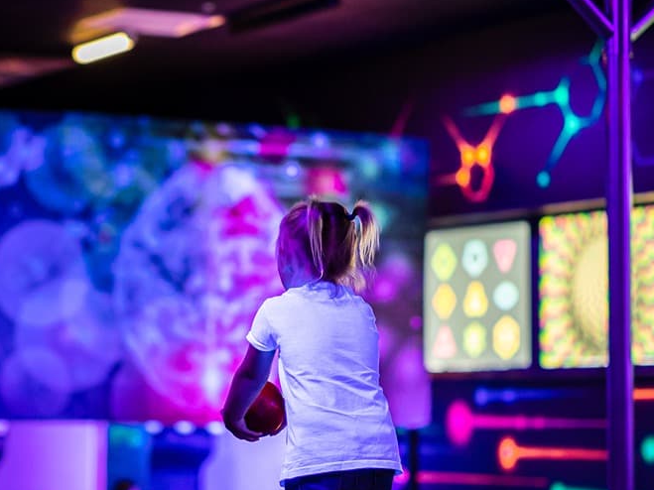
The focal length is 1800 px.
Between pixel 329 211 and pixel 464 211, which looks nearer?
pixel 329 211

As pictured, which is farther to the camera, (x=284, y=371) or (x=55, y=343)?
(x=55, y=343)

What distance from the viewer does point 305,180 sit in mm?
11749

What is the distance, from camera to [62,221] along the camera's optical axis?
36.0ft

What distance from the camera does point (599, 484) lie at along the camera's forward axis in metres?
10.4

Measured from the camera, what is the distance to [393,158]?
38.9 feet

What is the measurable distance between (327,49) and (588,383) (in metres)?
2.97

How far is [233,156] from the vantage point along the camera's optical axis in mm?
11559

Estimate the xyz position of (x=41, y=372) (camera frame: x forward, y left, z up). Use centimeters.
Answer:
(1081, 173, -77)

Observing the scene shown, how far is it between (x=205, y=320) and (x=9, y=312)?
129 cm

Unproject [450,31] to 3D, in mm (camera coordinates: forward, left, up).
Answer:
(11526, -783, 1364)

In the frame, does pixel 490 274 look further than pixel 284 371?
Yes

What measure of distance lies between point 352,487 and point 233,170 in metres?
7.80

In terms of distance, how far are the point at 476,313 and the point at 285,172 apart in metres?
1.55

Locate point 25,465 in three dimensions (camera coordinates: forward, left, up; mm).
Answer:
(11827, 1996, -1461)

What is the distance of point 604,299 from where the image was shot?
10.7 metres

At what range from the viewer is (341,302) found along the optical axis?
3.98 metres

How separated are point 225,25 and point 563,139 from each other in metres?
2.21

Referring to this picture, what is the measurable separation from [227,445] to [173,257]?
2.27m

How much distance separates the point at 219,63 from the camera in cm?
1250

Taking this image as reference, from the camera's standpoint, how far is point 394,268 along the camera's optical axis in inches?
468
